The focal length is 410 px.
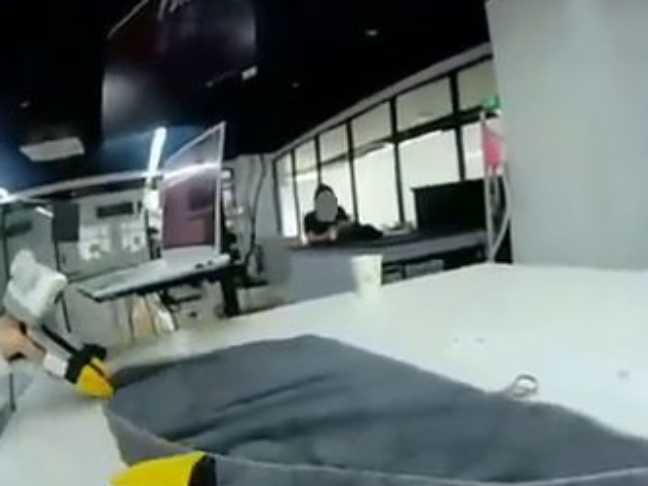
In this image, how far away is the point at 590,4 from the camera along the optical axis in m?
2.011

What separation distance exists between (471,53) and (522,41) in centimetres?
113.8

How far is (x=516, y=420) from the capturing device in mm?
267

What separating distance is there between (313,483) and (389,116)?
4962 millimetres

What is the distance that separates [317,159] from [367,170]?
98.7cm

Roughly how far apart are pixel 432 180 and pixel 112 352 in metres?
4.075

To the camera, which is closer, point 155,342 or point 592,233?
point 155,342

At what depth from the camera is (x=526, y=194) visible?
8.662ft

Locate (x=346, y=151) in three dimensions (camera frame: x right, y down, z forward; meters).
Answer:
(0.276, -1.250, 5.554)

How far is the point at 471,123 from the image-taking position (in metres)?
3.779

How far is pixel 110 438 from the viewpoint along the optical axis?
334 mm

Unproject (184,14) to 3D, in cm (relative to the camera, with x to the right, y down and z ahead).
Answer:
(-31.2, -46.5, 72.5)

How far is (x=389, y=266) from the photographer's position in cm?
250.8

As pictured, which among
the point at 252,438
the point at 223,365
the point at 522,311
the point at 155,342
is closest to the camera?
the point at 252,438

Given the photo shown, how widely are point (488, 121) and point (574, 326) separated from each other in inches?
103.41

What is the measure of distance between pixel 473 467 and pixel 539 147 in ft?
9.136

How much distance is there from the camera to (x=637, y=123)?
6.313 ft

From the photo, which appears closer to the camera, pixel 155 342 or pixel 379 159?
pixel 155 342

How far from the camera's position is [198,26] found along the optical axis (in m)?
0.708

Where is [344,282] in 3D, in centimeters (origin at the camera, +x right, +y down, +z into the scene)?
(13.0, 24.8, 262.3)

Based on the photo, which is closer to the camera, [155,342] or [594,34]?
[155,342]

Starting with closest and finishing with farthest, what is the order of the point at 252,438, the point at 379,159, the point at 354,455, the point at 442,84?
the point at 354,455, the point at 252,438, the point at 442,84, the point at 379,159

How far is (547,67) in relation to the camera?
235.9 cm
